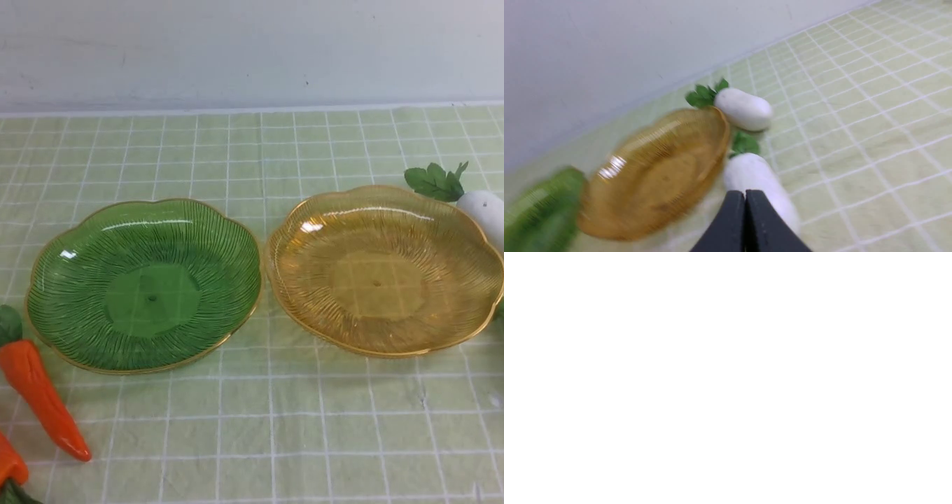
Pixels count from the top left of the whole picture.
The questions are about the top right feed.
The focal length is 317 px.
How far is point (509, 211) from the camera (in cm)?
55.6
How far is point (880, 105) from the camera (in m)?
0.403
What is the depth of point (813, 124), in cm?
43.0
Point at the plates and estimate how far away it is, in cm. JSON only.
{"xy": [657, 172], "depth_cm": 51.1}
